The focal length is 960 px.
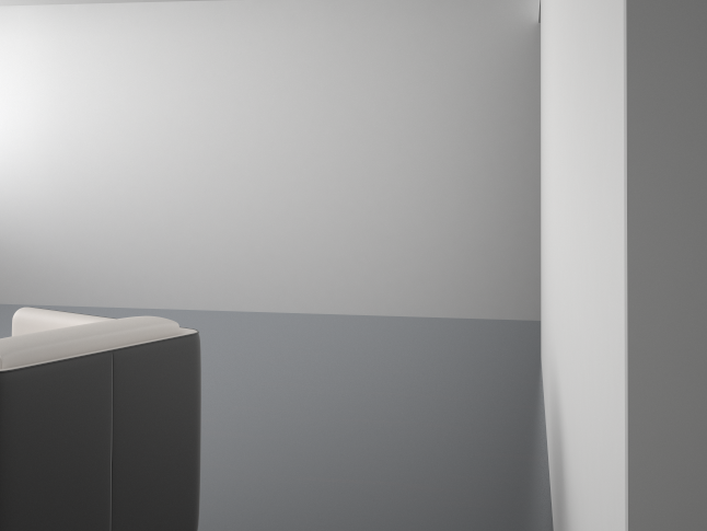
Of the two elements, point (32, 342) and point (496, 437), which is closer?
point (32, 342)

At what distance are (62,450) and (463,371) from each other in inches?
131

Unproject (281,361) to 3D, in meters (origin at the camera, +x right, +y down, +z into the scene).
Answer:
(-0.43, 0.56, 5.85)

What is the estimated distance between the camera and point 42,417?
8.20 feet

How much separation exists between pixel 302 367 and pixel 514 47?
10.2ft

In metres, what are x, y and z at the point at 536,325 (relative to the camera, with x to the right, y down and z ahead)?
(1.34, 0.43, 7.17)

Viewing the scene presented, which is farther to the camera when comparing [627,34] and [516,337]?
[516,337]

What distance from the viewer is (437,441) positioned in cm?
420

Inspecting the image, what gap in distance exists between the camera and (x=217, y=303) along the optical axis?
7.85 metres

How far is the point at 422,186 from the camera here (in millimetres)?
7460

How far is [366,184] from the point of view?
24.7 ft

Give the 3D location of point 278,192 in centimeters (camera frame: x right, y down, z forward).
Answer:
(-60, -58, 767)

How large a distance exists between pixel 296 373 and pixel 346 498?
2046mm

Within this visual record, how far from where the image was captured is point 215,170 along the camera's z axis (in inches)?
305

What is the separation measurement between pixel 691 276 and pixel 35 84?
786cm

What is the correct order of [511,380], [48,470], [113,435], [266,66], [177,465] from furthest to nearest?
[266,66]
[511,380]
[177,465]
[113,435]
[48,470]

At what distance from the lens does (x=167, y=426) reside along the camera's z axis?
2.87m

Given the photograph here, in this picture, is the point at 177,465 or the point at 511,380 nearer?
the point at 177,465

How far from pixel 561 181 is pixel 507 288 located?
5185 mm

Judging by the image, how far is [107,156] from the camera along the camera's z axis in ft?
25.9

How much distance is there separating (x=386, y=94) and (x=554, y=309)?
4672mm

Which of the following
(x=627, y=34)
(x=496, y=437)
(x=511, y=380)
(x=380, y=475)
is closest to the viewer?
(x=627, y=34)

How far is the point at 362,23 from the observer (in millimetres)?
7409
